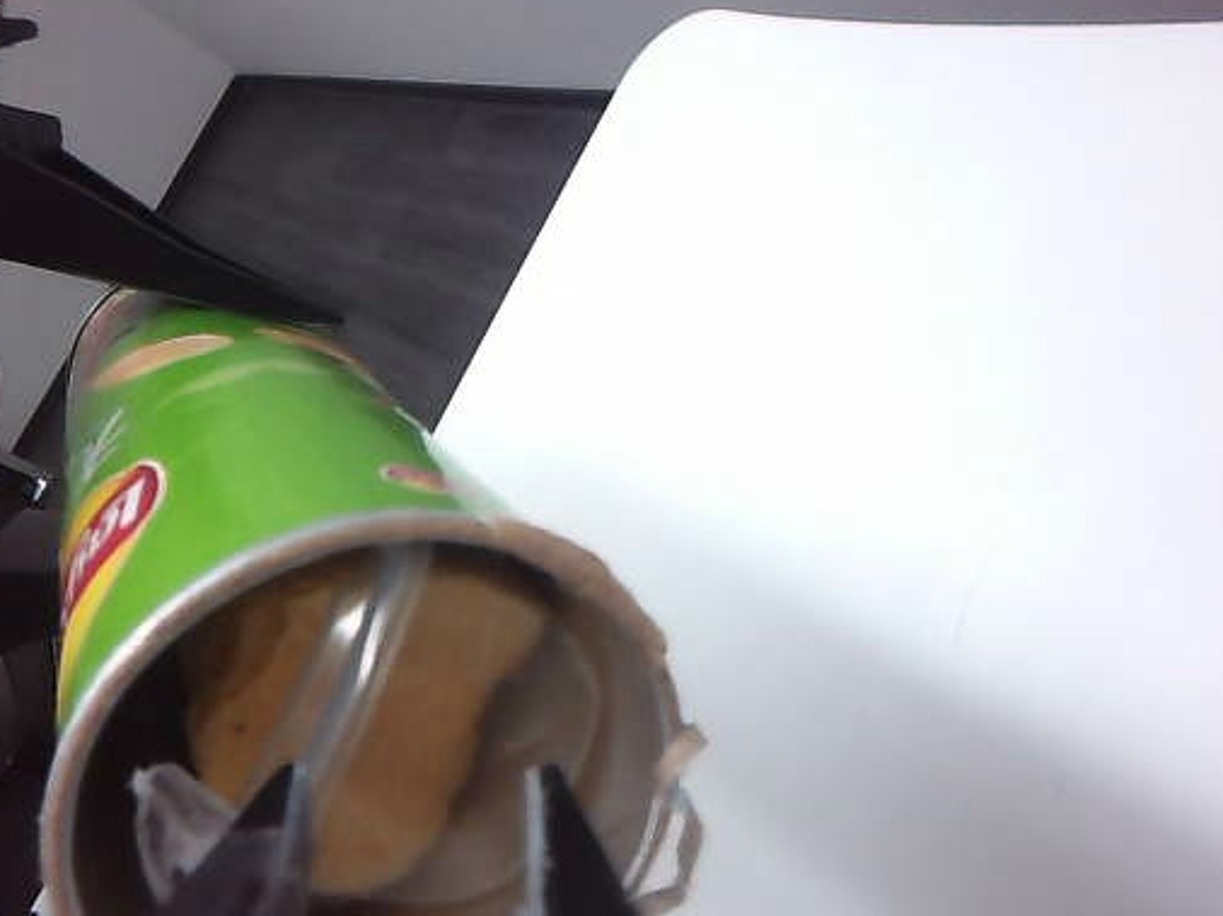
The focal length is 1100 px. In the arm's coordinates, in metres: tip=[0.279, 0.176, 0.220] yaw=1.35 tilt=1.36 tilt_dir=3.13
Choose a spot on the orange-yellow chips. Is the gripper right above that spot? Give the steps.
Orange-yellow chips: pixel (412, 721)
Where the gripper would land: below the picture
Error right in the picture: about -0.021 m
Error up in the picture: about 0.017 m
Picture right, in the arm's axes = (cos(yaw), sin(yaw)) = (cos(1.35), sin(1.35)) = (0.219, 0.976)
Picture up, in the arm's axes = (-sin(yaw), cos(yaw)) = (-0.976, 0.219)
Move = error right * picture right + error up * picture up = -0.021 * (0.219, 0.976) + 0.017 * (-0.976, 0.219) = (-0.021, -0.017) m
Goal = tip + move = (0.279, 0.176) + (-0.021, -0.017) = (0.258, 0.159) m
Length of the move = sqrt((-0.021)^2 + (-0.017)^2) = 0.027 m
Lined up (within 0.02 m)? 0.027 >= 0.02, so no
